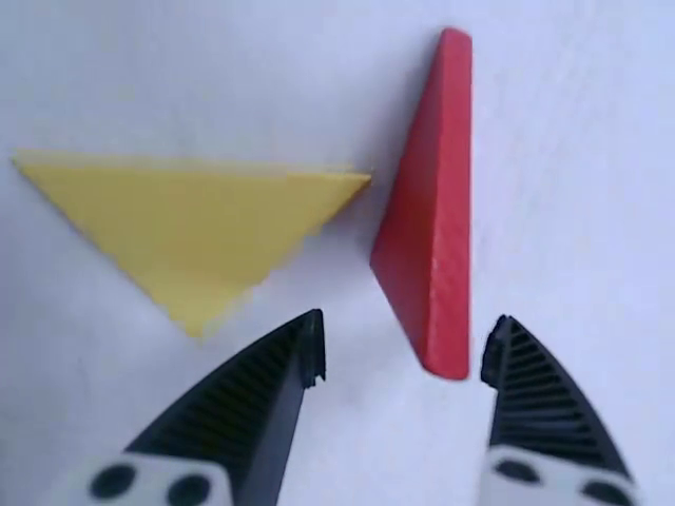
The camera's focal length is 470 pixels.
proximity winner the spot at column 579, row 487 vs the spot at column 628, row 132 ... the spot at column 579, row 487
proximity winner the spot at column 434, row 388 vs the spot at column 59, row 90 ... the spot at column 59, row 90
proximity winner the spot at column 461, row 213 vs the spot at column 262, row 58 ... the spot at column 461, row 213
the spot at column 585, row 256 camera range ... 148mm
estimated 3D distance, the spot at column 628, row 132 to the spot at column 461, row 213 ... 74mm
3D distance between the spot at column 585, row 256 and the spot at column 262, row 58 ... 112mm
